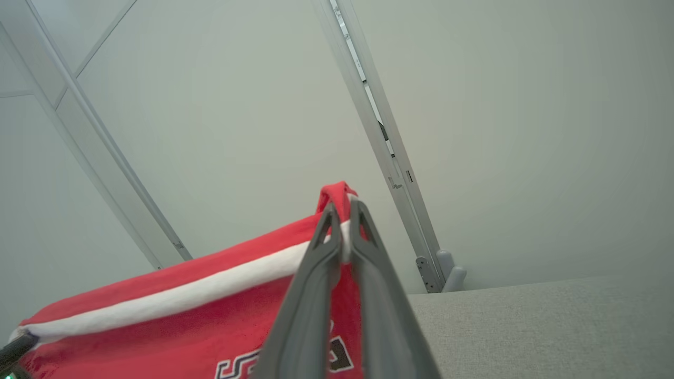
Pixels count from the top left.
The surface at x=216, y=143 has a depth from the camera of 0.80 m.
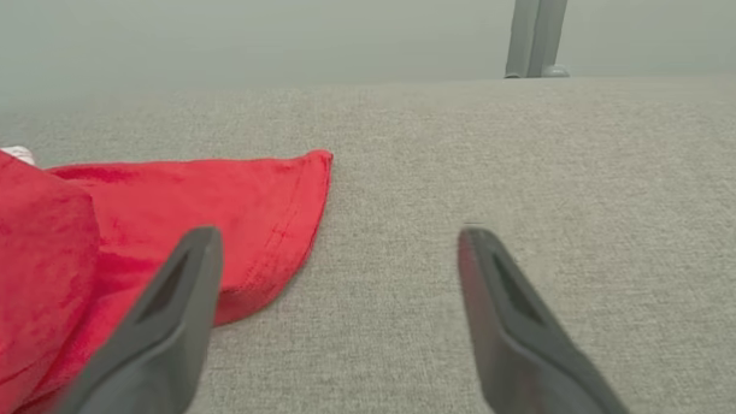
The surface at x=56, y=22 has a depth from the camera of 0.64 m.
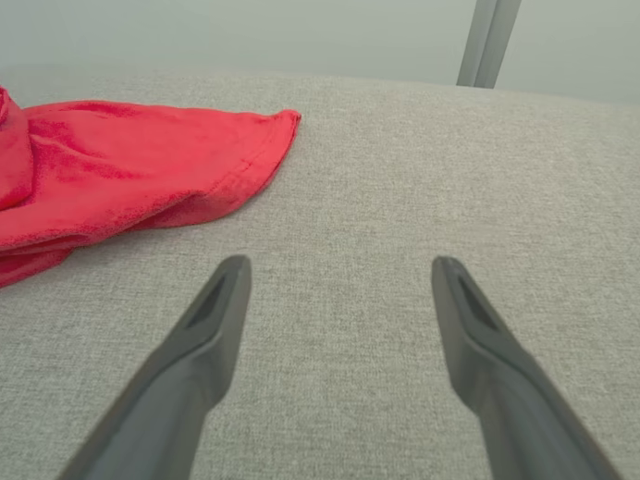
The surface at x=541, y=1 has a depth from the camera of 0.65 m.
